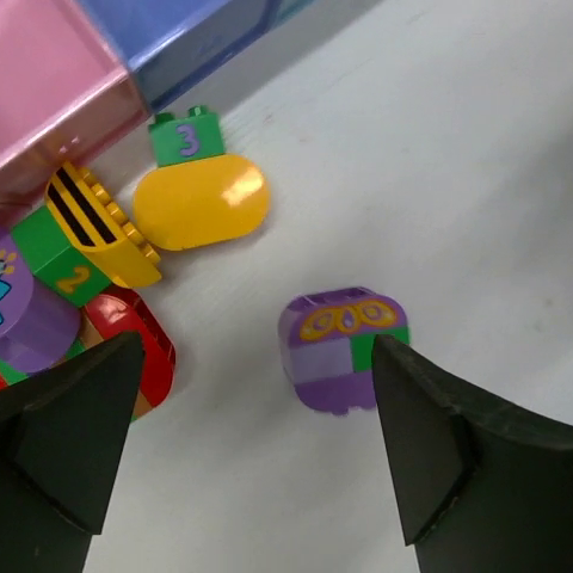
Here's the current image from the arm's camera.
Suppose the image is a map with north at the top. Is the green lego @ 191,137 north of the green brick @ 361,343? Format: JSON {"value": "yes"}
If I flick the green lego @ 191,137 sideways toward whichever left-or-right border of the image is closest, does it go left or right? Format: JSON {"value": "left"}
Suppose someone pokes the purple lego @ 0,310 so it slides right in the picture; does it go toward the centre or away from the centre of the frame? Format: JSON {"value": "toward the centre"}
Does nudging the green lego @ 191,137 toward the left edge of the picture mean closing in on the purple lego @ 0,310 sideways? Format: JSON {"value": "yes"}
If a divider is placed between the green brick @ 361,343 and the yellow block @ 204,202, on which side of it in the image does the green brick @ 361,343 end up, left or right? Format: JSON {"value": "right"}
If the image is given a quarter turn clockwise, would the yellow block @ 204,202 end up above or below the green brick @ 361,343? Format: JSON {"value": "above"}
